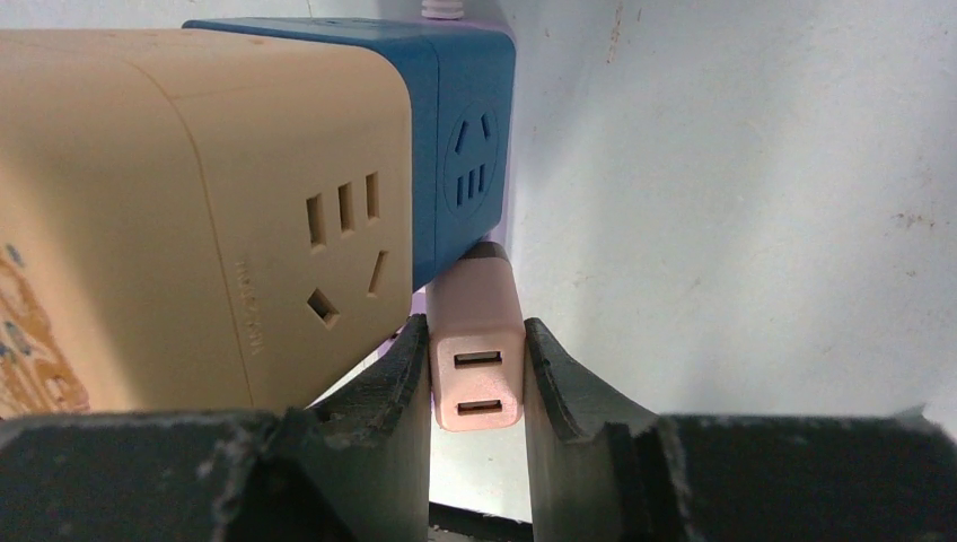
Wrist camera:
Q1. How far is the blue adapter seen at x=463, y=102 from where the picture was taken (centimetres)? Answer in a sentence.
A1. The camera is separated from the blue adapter seen at x=463, y=102 by 13.6 centimetres.

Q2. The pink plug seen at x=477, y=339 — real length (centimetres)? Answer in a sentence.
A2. The span of the pink plug seen at x=477, y=339 along its longest direction is 5.3 centimetres.

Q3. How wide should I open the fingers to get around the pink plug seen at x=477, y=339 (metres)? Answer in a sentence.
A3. For the pink plug seen at x=477, y=339, the width is 0.024 metres.

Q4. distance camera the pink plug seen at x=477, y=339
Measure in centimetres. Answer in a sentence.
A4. The pink plug seen at x=477, y=339 appears at a camera distance of 12.1 centimetres.

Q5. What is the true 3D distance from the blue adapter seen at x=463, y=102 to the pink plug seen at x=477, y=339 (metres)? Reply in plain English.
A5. Straight-line distance, the blue adapter seen at x=463, y=102 to the pink plug seen at x=477, y=339: 0.066 metres.

